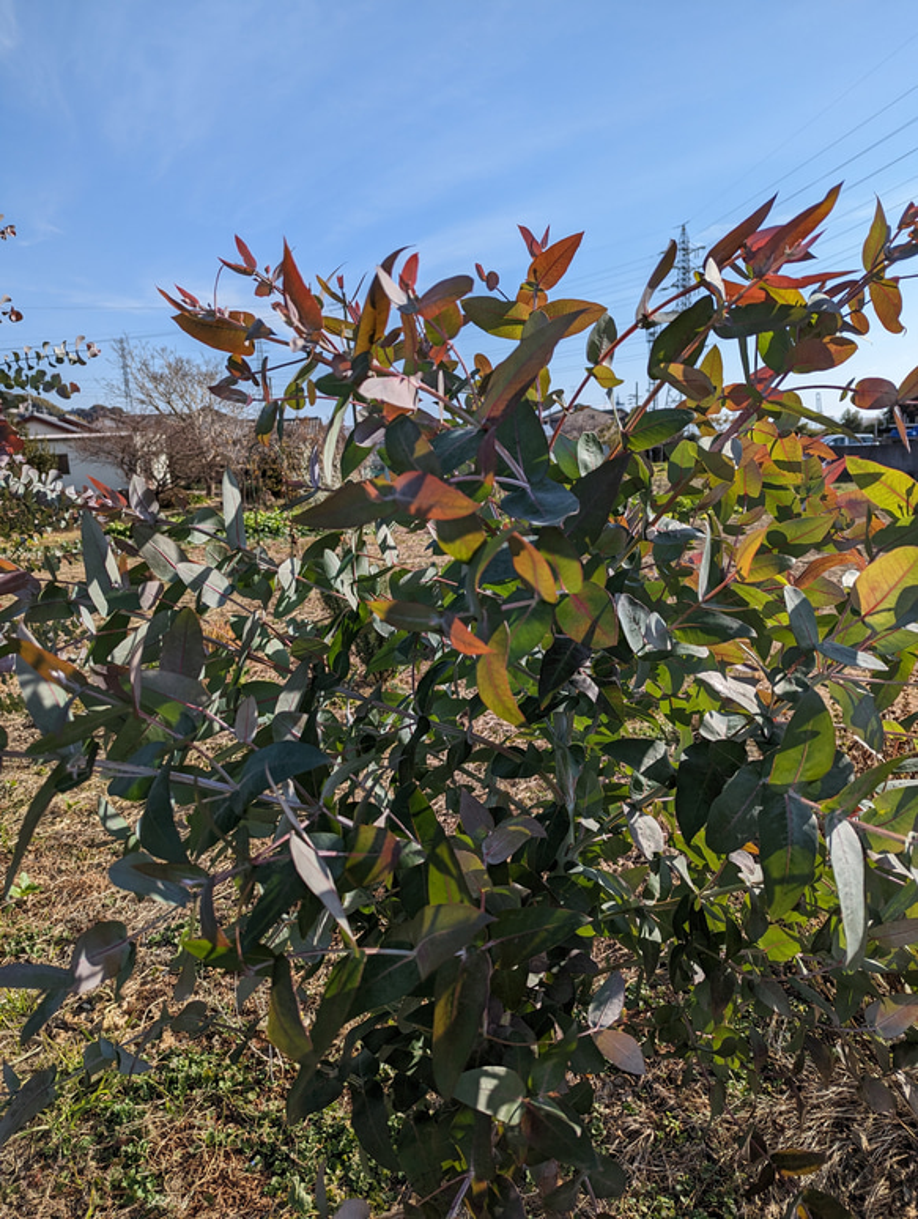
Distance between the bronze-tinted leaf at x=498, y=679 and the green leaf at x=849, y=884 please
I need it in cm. 24.3 centimeters or so.
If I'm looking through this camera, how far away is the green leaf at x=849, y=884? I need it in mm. It's roughly 516 millimeters from the lens.
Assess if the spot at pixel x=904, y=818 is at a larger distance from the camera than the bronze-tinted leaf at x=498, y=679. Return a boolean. true
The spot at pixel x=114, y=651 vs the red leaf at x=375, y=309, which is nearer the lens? The red leaf at x=375, y=309 is nearer.
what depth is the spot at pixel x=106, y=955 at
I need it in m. I'd say 0.554 meters.
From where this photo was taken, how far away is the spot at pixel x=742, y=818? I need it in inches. Looks like 22.5 inches.
